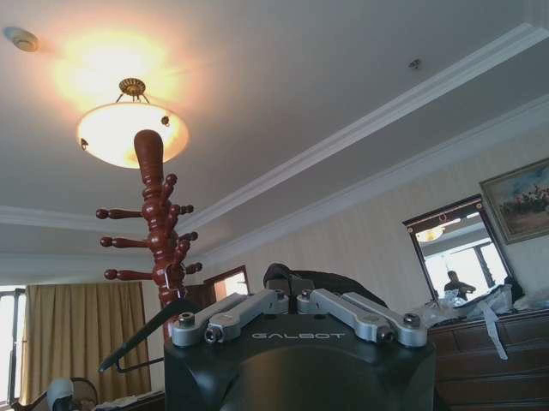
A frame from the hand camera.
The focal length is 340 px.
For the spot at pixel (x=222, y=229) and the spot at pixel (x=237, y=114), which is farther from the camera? I think the spot at pixel (x=222, y=229).
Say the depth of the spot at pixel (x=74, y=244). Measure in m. Its depth is about 3.79 metres.
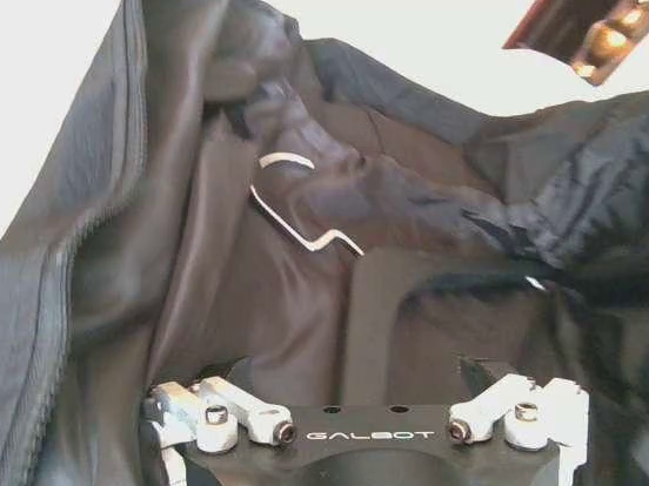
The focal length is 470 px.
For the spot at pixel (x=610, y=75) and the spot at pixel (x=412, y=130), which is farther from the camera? I think the spot at pixel (x=610, y=75).
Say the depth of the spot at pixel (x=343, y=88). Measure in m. Its depth is about 0.46 metres.
